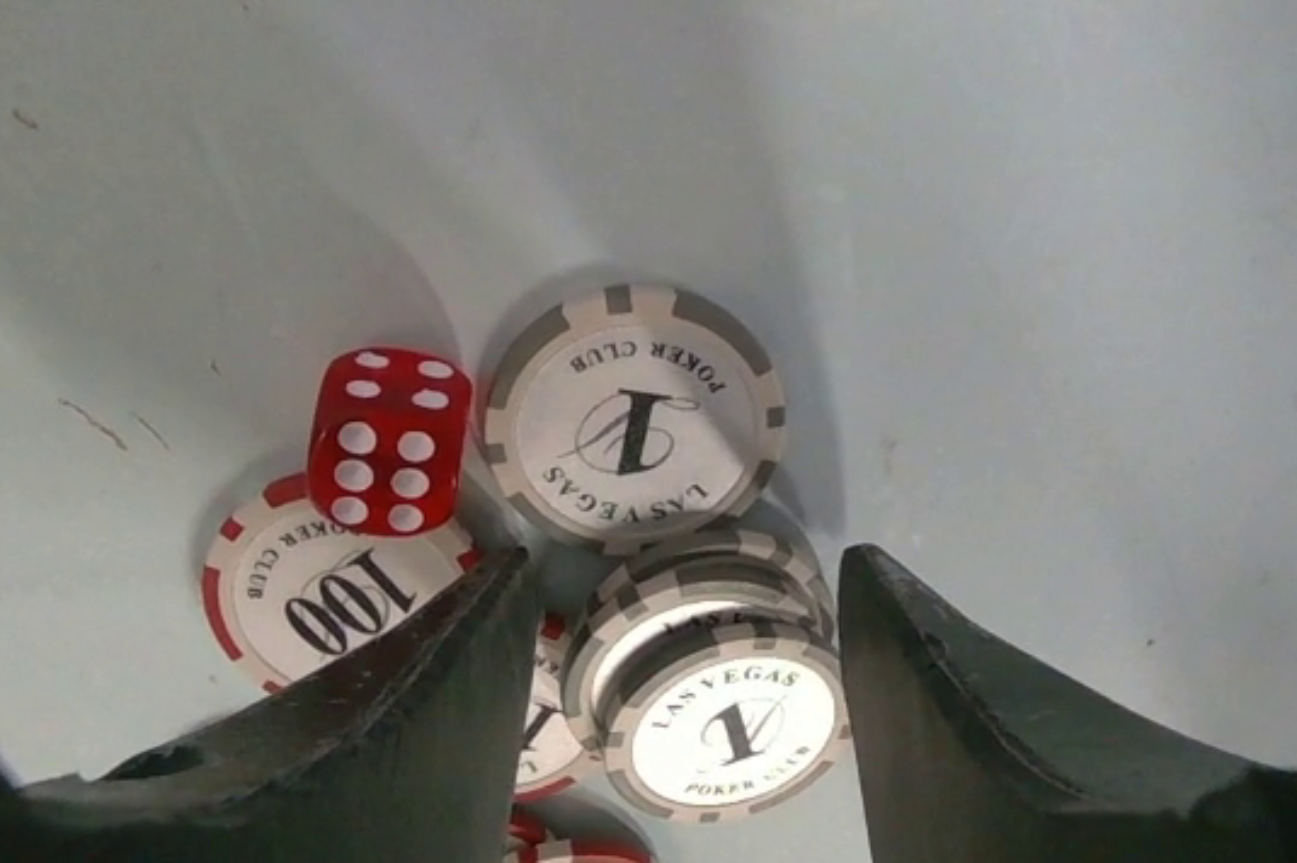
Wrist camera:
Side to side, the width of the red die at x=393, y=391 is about 1.7 cm.
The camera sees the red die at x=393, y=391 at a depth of 12.2 cm.
